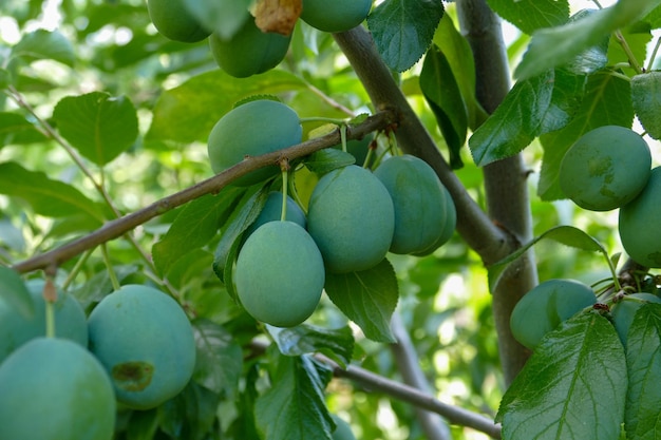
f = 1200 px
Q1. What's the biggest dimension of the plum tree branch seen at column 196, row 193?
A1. 14.5 centimetres

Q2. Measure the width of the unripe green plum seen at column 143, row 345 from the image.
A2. 4.1 centimetres

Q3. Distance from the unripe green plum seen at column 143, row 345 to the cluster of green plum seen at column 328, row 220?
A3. 8.7 centimetres

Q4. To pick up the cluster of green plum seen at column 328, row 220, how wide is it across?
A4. 9.2 centimetres

